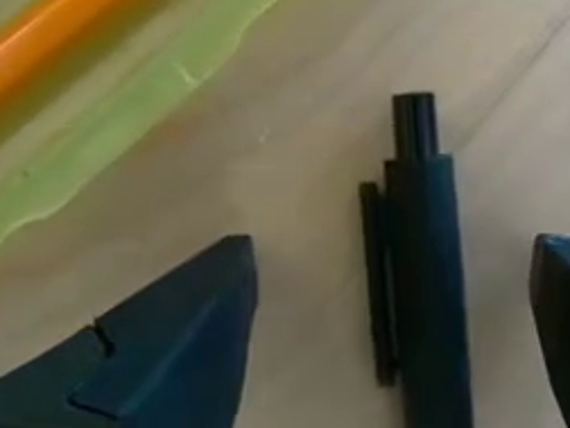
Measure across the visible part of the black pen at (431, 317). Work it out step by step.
Actual size ≈ 1.2 cm
Edge pixels: (372, 322), (464, 315)
Size in pixels = sqrt((464 - 372)^2 + (322 - 315)^2) = 92 px
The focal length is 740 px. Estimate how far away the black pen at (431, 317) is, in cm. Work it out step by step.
Depth = focal length * actual size / size in pixels = 740 * 1.2 / 92 = 9.7 cm
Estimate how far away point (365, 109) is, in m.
0.096
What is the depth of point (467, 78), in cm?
9.6
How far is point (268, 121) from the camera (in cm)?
9.6
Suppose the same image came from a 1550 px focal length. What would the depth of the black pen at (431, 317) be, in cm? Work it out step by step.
Depth = focal length * actual size / size in pixels = 1550 * 1.2 / 92 = 20.2 cm
